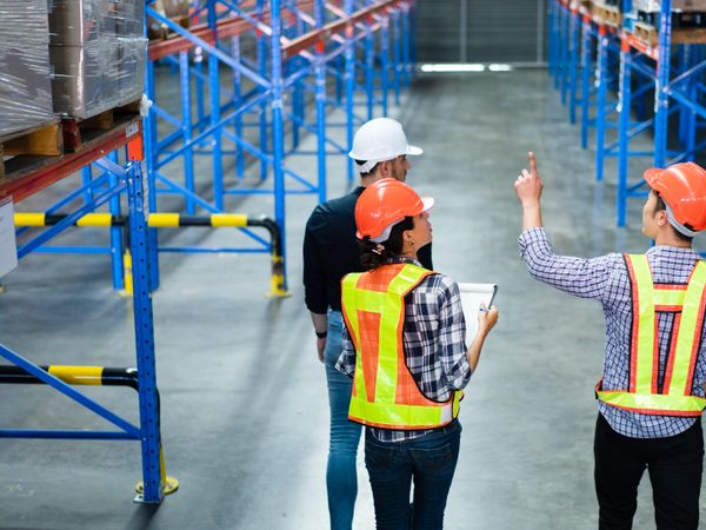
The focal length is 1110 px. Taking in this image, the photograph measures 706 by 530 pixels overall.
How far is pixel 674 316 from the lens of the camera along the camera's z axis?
3.92 m

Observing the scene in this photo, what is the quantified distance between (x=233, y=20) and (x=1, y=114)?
33.9 feet

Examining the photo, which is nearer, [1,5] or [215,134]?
[1,5]

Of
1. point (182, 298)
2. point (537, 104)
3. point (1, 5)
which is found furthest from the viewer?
point (537, 104)

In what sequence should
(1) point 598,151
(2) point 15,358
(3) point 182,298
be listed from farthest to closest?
(1) point 598,151 → (3) point 182,298 → (2) point 15,358

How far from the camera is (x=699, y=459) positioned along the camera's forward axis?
4.11m

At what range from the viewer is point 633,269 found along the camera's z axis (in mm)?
3953

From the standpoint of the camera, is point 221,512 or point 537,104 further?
point 537,104

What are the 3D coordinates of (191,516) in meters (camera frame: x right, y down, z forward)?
(-0.85, 1.33, 5.88)

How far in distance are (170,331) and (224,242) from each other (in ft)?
10.1

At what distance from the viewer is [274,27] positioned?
9.70m

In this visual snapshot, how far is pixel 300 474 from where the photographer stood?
6.38m

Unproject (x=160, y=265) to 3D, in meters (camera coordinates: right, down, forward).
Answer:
(-1.94, 0.01, 11.25)

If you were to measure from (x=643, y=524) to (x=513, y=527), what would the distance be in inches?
26.3

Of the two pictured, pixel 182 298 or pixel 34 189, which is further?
pixel 182 298

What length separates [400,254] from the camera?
4.07m

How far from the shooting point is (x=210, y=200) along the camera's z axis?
1464 centimetres

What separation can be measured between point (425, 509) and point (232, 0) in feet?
31.0

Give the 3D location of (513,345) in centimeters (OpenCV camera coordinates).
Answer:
(125, 63, 864)

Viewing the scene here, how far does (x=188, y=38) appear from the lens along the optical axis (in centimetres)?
981

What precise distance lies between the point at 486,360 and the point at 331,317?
3.49m

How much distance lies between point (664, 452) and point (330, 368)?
1558mm

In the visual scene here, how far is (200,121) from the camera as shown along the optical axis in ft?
46.4
